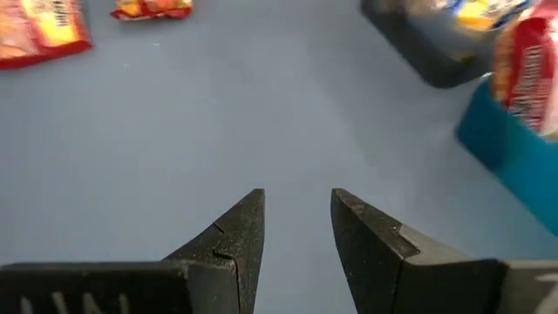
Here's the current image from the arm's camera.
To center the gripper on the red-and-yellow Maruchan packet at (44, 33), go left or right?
From the hand's current position, the red-and-yellow Maruchan packet at (44, 33) is to the left.
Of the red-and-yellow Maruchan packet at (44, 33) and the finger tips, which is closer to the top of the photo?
The red-and-yellow Maruchan packet at (44, 33) is closer to the top edge than the finger tips.
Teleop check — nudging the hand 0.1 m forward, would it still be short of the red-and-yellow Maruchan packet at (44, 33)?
yes
